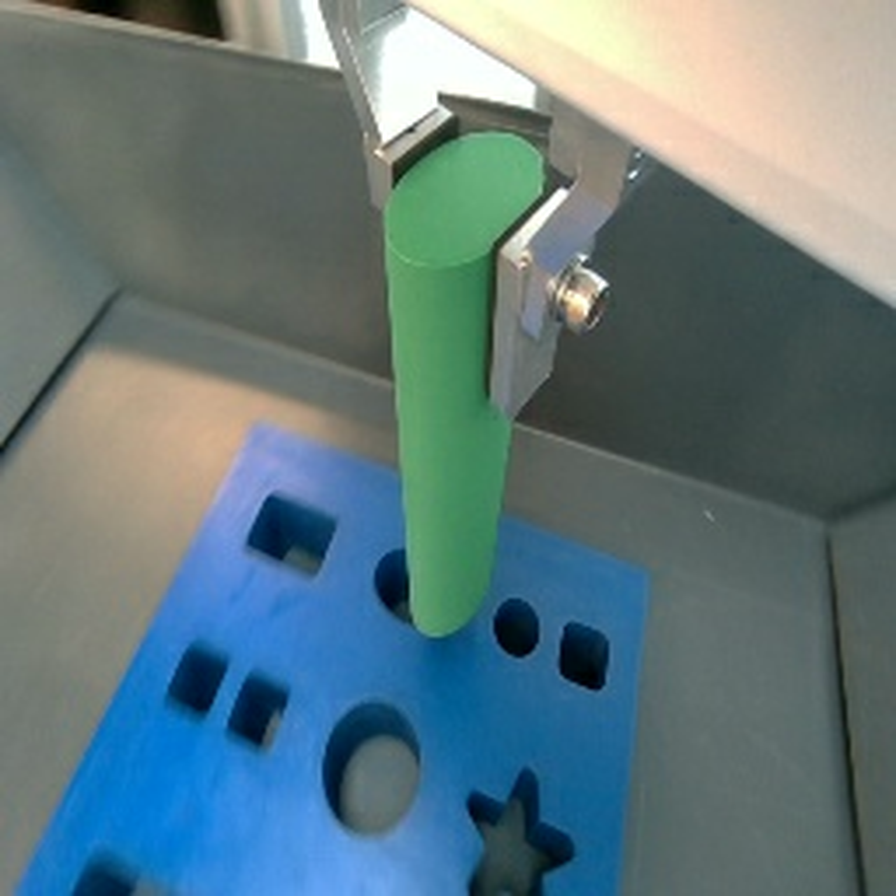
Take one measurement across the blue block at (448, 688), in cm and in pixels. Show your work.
Physical span ≈ 23.7 cm
Edges: (135, 660), (633, 706)
Apparent span = sqrt((633 - 135)^2 + (706 - 660)^2) = 500 px
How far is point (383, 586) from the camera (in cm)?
29.8
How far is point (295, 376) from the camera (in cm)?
40.6
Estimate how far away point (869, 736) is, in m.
0.282
